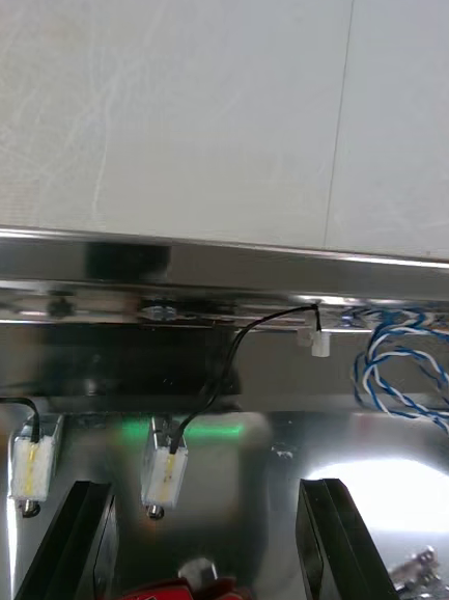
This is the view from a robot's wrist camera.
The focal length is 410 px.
distance from camera to the point at 69,417, in millimetres? Answer in JSON. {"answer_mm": 129}
distance from camera to the point at 2,463, in millimetres? Answer in JSON. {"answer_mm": 126}
distance from camera to the point at 221,121, in millimetres? Answer in JSON. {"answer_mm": 125}
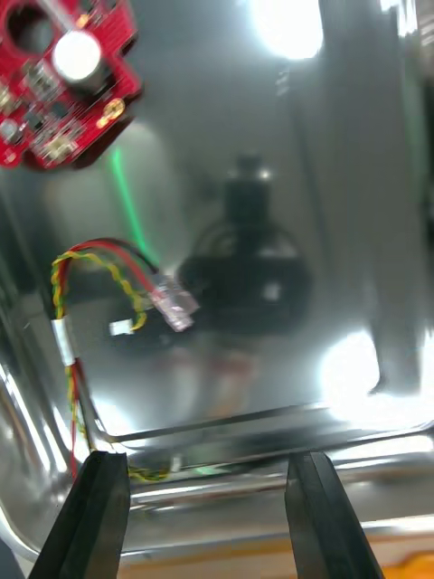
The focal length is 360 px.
distance from camera to the point at 242,163, in millimetres? Answer in JSON. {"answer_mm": 151}
distance from camera to the point at 253,403, in millimetres? Answer in JSON. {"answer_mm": 181}
distance from camera to the point at 363,435, in millimetres? Answer in JSON. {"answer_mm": 180}
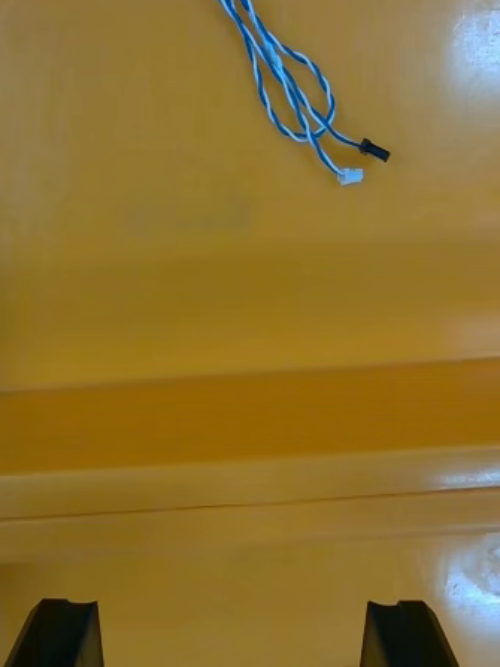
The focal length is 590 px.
distance from camera to the point at 387,91, in millimetres? Answer in JSON. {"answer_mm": 211}
distance from camera to the point at 406,254, in millimetres? Answer in JSON. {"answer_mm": 228}
distance from camera to the point at 248,536, in millimetres? Answer in JSON. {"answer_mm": 185}
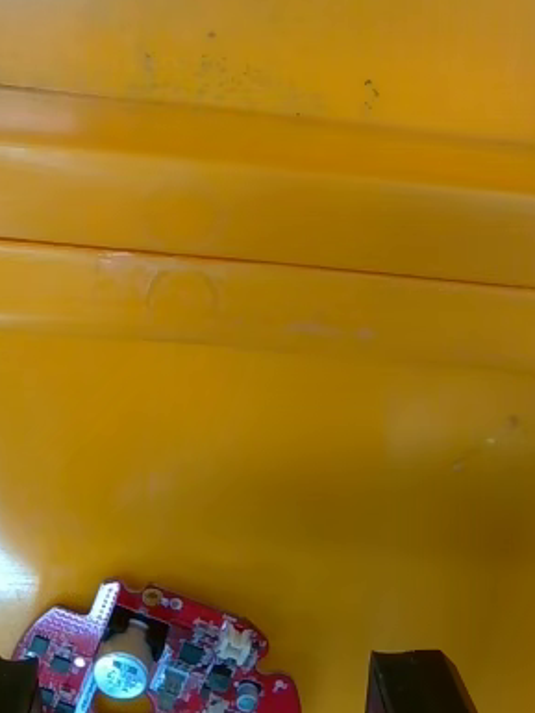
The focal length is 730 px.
distance from camera to the point at 380,215, in millimetres? Answer in JSON. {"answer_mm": 116}
distance from camera to the point at 497,463, in millimetres? Answer in JSON. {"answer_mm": 214}
distance from camera to the point at 406,45, in millimetres? Answer in JSON. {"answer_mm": 168}
